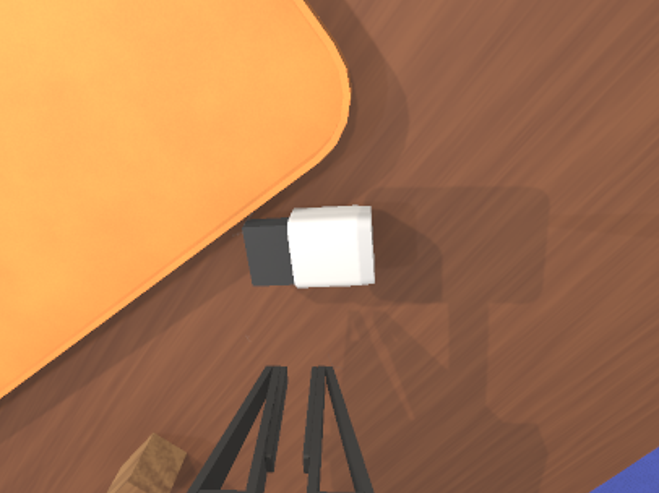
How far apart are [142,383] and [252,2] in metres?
0.170

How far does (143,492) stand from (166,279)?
0.319 ft

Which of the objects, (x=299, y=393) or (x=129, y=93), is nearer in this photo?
(x=129, y=93)

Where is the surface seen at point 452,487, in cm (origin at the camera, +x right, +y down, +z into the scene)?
(6.0, 11.8, 23.3)

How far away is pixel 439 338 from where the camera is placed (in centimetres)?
19.5

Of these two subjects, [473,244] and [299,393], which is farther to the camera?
[299,393]

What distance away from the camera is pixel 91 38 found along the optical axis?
0.152 metres

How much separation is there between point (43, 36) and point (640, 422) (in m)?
0.277

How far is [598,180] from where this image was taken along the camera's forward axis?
16.1 cm

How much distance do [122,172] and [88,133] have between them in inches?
0.67

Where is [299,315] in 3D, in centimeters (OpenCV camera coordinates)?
(-1.2, 2.9, 19.6)

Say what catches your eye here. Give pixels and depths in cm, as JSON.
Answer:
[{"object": "block", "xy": [142, 485], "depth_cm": 21.2}, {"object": "plug", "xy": [312, 247], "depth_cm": 16.3}]

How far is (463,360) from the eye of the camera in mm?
199

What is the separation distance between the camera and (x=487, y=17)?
0.142m

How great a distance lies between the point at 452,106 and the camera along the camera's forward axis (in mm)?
154

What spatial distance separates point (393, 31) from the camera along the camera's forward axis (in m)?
0.146

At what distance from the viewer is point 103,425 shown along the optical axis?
23.4 centimetres
